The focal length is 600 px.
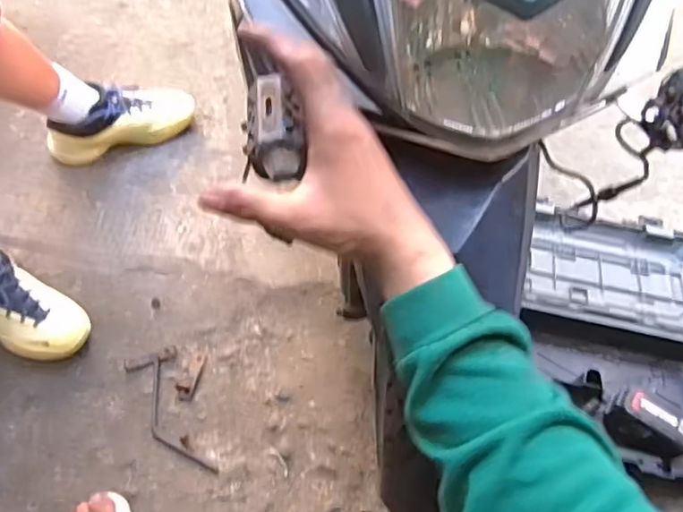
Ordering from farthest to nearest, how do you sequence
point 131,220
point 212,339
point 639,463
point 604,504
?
point 131,220 > point 212,339 > point 639,463 > point 604,504

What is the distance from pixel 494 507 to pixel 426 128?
24.7 cm

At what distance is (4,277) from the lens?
90.9cm

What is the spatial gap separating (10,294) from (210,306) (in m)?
0.302

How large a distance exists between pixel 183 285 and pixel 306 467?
0.376 meters

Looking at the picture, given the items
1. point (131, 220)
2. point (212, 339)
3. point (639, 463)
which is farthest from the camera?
point (131, 220)

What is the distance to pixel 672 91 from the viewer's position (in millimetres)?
433

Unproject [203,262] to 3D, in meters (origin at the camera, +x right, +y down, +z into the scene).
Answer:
(-0.245, 0.012, 1.060)

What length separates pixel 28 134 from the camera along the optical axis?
3.888 ft

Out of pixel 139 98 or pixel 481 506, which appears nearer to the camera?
pixel 481 506

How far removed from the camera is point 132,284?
1.036 m

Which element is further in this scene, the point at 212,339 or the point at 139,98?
the point at 139,98

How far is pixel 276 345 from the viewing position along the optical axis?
0.968m

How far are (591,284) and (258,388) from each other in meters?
0.595

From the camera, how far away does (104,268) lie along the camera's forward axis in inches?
41.16

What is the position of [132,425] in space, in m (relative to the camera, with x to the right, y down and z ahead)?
(-0.321, 0.260, 0.914)

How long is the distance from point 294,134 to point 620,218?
3.105 feet

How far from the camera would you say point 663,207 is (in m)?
1.155

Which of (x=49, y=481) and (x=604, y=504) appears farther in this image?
(x=49, y=481)

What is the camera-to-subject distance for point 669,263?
3.528 ft

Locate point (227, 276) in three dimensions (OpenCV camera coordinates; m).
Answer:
(-0.198, 0.035, 1.039)

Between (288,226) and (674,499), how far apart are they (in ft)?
2.623

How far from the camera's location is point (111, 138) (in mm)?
1149
